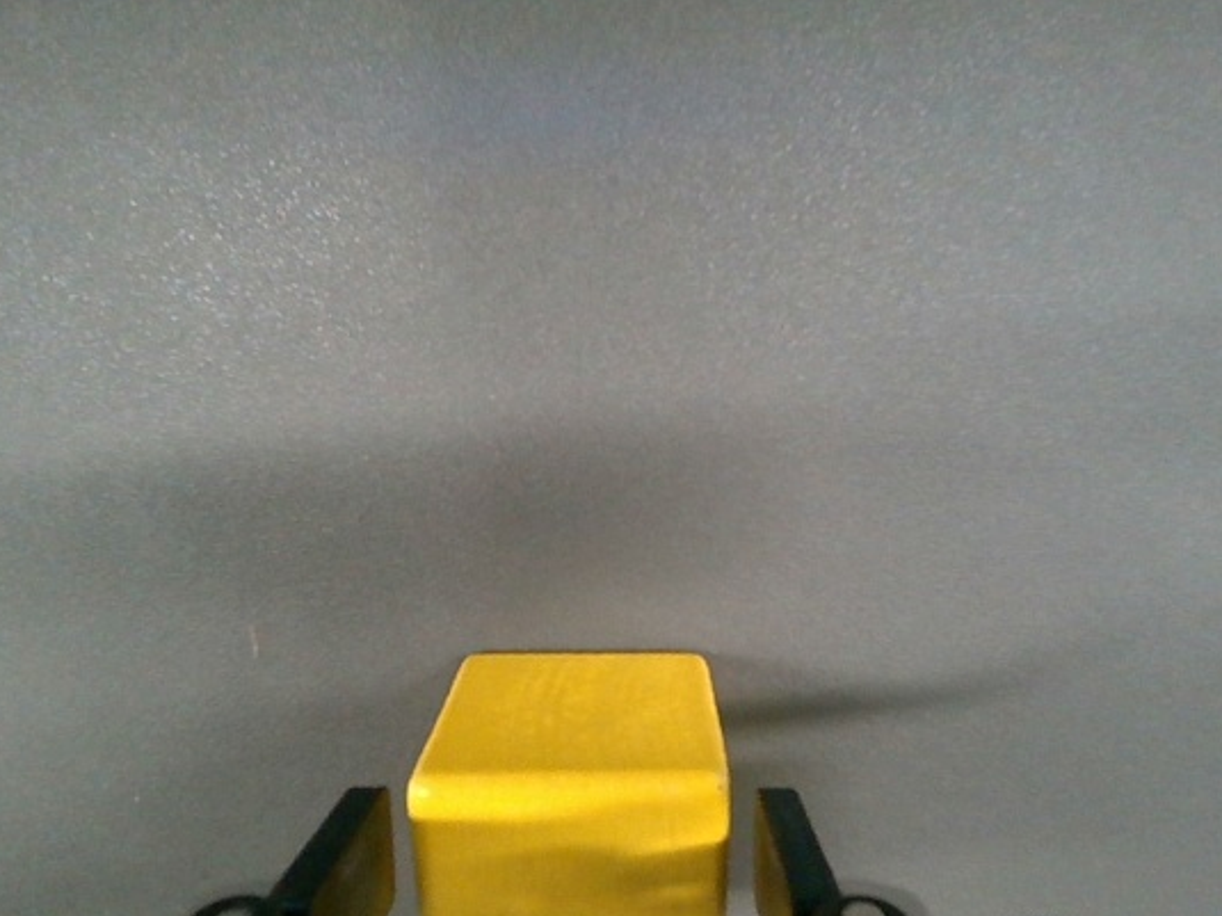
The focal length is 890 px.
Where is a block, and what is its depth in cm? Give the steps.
Pixel: (567, 821)
Edges: (414, 848), (727, 848)
Apparent size = 727 - 414 = 313 px
Actual size: about 4.7 cm
Distance from the camera = focal length * actual size / apparent size = 890 * 4.7 / 313 = 13.4 cm
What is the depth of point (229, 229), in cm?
16.0
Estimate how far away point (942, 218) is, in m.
0.158
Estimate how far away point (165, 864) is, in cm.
18.9
